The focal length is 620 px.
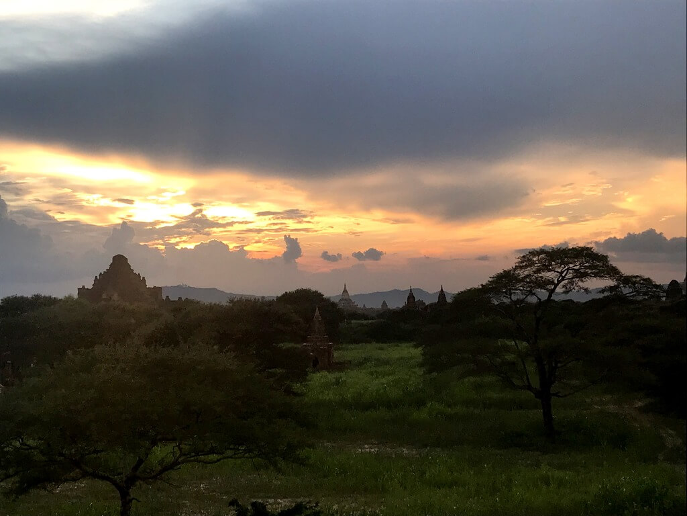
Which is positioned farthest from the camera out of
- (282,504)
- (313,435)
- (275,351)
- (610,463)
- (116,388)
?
(275,351)

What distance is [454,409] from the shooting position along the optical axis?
99.6 feet

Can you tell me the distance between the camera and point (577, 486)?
17203 millimetres

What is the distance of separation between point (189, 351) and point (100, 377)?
2.40 meters

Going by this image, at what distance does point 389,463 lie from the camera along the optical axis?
20734 millimetres

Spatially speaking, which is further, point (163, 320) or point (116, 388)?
point (163, 320)

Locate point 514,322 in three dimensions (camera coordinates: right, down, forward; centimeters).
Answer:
(715, 270, 2605)

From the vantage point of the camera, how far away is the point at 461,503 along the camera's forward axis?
16.0 metres

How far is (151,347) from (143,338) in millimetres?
9047

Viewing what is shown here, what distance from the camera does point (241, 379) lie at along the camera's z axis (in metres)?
14.8

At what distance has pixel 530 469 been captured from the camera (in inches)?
768

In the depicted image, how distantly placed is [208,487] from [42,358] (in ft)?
78.9

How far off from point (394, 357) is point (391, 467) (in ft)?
117

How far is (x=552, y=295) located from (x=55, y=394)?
18.8 meters

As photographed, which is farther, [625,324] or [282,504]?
[625,324]

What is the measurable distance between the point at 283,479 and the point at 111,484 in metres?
5.60

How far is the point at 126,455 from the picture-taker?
51.5 ft

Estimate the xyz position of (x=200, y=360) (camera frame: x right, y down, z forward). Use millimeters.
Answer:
(-3256, 2326, 14195)

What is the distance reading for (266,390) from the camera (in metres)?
15.6

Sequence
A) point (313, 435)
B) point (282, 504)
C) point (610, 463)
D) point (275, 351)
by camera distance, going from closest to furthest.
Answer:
point (282, 504)
point (610, 463)
point (313, 435)
point (275, 351)

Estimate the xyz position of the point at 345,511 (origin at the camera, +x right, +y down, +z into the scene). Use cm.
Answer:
(6, 631, 1555)

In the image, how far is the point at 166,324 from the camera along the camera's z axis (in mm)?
29984

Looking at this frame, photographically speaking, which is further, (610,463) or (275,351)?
(275,351)
